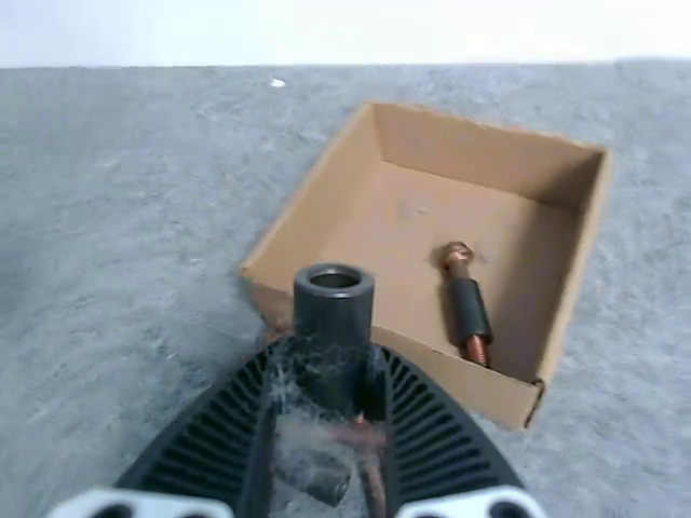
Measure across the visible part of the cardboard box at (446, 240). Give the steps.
Physical size: about 15.3 cm
Endpoints: (306, 180), (575, 296)
Size in pixels = sqrt((575 - 306)^2 + (296 - 180)^2) = 293 px
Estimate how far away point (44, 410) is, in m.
0.260
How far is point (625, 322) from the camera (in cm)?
26.0
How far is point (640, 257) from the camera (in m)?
0.285
